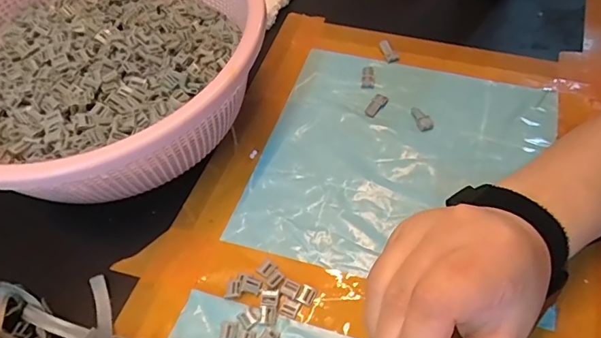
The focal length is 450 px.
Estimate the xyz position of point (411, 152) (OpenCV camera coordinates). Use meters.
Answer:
(0.095, -0.014, 0.381)

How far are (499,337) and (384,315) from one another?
0.053m

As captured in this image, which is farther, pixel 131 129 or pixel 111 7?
pixel 111 7

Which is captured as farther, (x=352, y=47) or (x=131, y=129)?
(x=352, y=47)

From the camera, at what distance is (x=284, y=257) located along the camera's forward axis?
340 mm

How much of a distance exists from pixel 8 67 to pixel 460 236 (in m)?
0.376

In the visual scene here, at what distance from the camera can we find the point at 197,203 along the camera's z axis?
1.234 feet

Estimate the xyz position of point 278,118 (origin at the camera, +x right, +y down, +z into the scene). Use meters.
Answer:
(-0.020, -0.046, 0.415)

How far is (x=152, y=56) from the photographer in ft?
1.262

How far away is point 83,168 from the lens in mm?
296

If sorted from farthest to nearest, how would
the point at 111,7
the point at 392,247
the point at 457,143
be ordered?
the point at 111,7
the point at 457,143
the point at 392,247

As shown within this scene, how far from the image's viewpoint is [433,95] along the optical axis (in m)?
0.412

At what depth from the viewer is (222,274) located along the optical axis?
13.12 inches

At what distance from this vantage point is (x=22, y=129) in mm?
341

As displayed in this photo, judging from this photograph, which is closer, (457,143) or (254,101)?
(457,143)

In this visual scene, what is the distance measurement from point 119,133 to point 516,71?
35.2 cm

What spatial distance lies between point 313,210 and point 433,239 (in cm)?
16.5

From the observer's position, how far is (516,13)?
473 millimetres

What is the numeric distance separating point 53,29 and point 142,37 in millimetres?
76

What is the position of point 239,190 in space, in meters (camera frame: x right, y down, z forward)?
(-0.049, 0.018, 0.377)

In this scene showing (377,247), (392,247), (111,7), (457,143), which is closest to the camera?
(392,247)

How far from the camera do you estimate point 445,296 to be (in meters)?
0.176

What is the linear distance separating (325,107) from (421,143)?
0.095 metres
